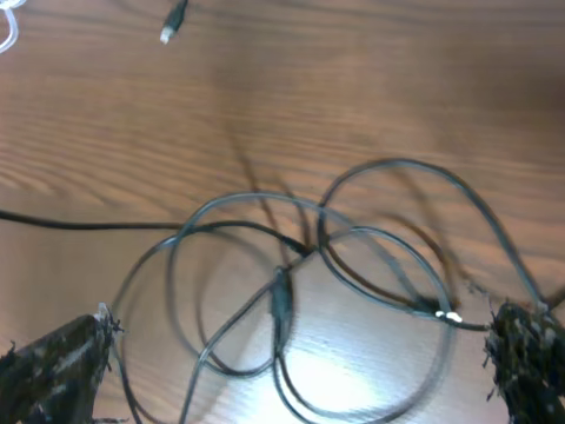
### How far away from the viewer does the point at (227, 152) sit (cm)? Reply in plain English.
Seen from the camera, the point at (227, 152) lies at a depth of 36.8 cm.

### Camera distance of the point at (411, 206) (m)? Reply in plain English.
The estimated depth of the point at (411, 206) from the camera is 0.303 m.

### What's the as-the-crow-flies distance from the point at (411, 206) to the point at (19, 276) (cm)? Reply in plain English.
Between the point at (411, 206) and the point at (19, 276), the distance is 43.9 cm.

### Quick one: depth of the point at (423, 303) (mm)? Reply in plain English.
The camera sees the point at (423, 303) at a depth of 292 mm.

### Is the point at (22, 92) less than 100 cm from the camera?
Yes

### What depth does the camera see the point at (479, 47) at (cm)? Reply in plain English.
Along the camera's viewing axis, the point at (479, 47) is 29.9 cm out.

